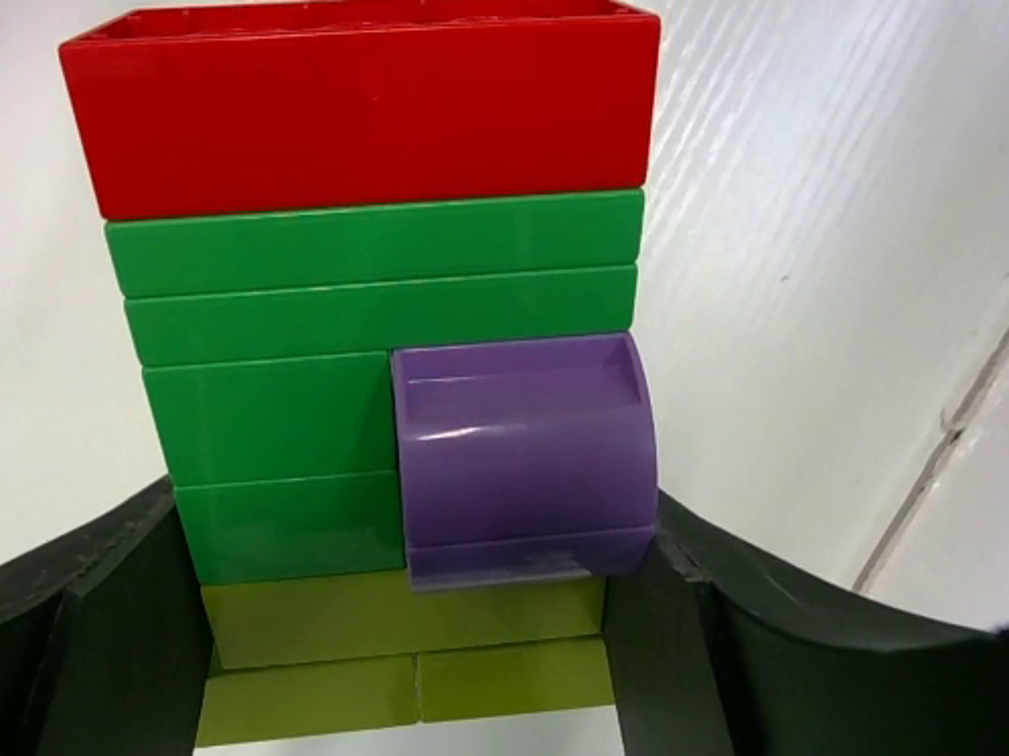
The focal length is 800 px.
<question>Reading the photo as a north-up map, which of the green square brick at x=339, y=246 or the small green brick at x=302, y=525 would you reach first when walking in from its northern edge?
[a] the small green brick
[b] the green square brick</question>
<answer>b</answer>
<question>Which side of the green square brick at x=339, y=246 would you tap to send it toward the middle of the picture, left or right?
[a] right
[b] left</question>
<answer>b</answer>
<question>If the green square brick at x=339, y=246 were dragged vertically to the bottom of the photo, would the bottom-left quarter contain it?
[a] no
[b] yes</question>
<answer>b</answer>
